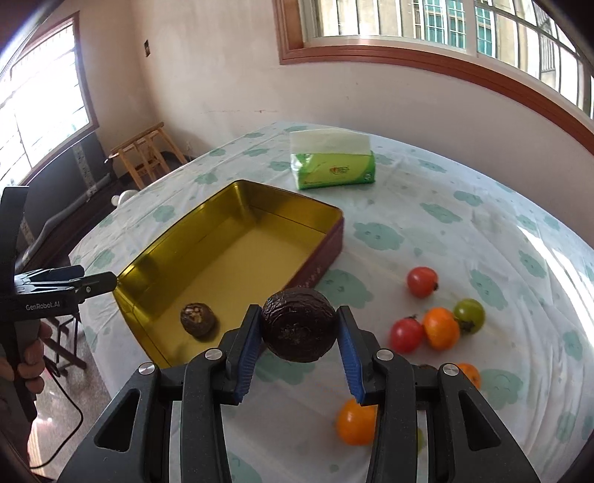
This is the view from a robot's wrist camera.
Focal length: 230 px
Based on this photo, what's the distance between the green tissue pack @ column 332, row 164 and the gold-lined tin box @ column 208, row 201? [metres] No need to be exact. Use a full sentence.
The distance of the green tissue pack @ column 332, row 164 from the gold-lined tin box @ column 208, row 201 is about 0.19 m.

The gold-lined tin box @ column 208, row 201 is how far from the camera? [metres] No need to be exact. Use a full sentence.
The camera's distance to the gold-lined tin box @ column 208, row 201 comes out to 0.29 m.

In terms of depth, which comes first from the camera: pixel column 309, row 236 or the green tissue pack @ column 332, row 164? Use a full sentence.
The nearer to the camera, of pixel column 309, row 236 and the green tissue pack @ column 332, row 164, is pixel column 309, row 236.

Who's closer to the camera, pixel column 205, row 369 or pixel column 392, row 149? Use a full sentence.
Checking pixel column 205, row 369 against pixel column 392, row 149, the one with less depth is pixel column 205, row 369.

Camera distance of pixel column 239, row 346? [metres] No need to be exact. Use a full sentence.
The photo places pixel column 239, row 346 at a depth of 0.08 m.

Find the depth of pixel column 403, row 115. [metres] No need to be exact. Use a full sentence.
From where the picture was taken, pixel column 403, row 115 is about 0.62 m away.

